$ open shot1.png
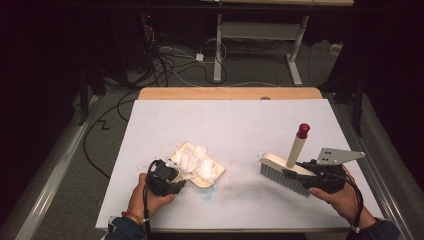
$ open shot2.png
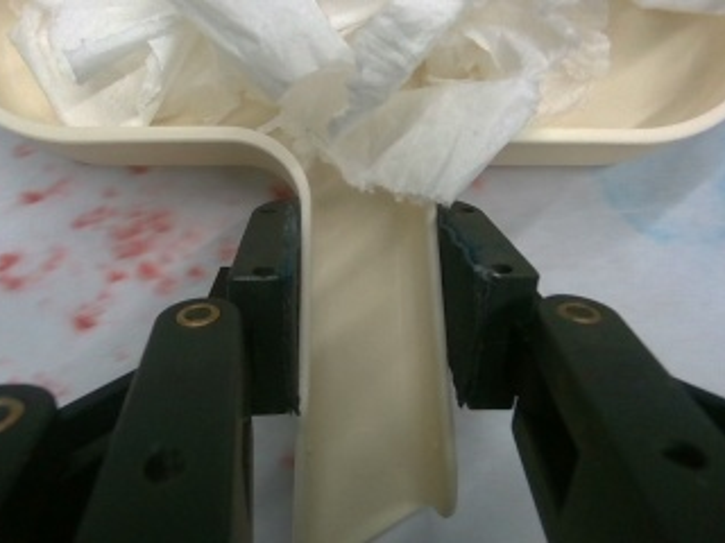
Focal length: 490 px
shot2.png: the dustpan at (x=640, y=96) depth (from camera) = 113 mm
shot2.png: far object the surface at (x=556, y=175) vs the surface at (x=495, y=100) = the surface at (x=556, y=175)
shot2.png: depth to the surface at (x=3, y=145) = 108 mm
